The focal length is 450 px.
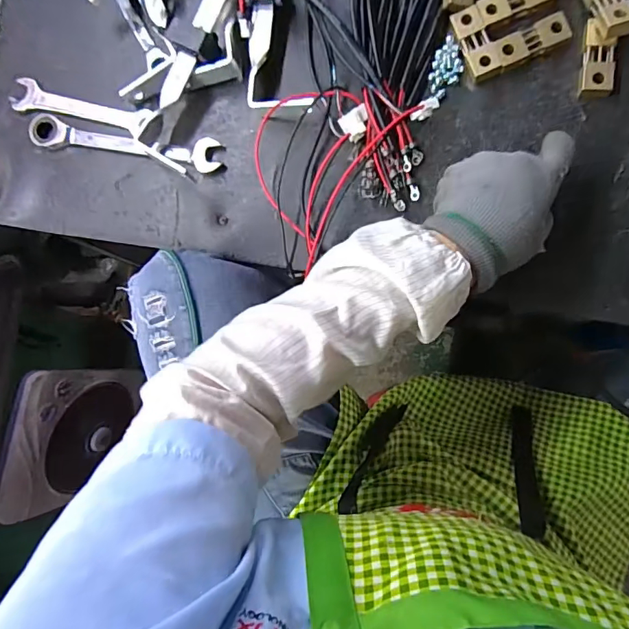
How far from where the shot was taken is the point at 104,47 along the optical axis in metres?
0.50

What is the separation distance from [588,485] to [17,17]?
801mm

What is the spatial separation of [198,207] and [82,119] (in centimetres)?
15.1

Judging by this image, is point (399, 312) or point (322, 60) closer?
point (399, 312)

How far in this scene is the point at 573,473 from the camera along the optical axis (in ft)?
1.60

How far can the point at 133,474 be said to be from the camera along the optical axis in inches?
9.09

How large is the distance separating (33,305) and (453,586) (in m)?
1.13

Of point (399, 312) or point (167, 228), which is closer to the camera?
point (399, 312)

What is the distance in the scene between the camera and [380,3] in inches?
17.37

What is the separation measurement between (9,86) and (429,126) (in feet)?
1.41

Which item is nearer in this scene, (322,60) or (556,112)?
(556,112)

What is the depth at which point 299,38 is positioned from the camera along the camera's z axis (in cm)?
46.1

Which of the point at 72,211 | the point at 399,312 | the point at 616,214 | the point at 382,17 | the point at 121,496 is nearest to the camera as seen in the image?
the point at 121,496

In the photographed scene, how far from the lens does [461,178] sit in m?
0.34

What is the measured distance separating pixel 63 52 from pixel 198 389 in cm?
42.7

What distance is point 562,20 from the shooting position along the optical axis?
0.40m

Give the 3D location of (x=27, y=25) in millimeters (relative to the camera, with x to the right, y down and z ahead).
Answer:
(-296, -298, 524)

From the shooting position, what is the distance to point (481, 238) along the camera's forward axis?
1.039ft

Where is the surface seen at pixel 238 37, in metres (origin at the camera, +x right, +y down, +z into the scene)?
(-0.068, -0.258, 0.454)

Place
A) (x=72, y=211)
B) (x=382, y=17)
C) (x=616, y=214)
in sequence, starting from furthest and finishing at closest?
1. (x=72, y=211)
2. (x=382, y=17)
3. (x=616, y=214)

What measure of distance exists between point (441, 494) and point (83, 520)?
1.065 ft

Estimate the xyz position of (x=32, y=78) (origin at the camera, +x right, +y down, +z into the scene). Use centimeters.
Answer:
(-28.6, -23.9, 51.0)

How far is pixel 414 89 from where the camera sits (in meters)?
0.43
